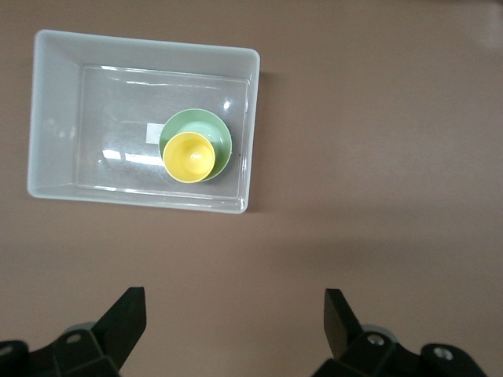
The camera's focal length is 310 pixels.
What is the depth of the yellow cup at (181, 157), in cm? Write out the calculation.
True size ≈ 7.9 cm
Endpoints: (163, 157), (214, 157)
Apparent size = 214 − 163 = 51 px
Distance from the camera = focal length × true size ÷ apparent size = 310 × 7.9 ÷ 51 = 48.0 cm
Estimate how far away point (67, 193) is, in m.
0.490
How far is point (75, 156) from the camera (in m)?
0.534
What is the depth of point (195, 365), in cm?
55.7
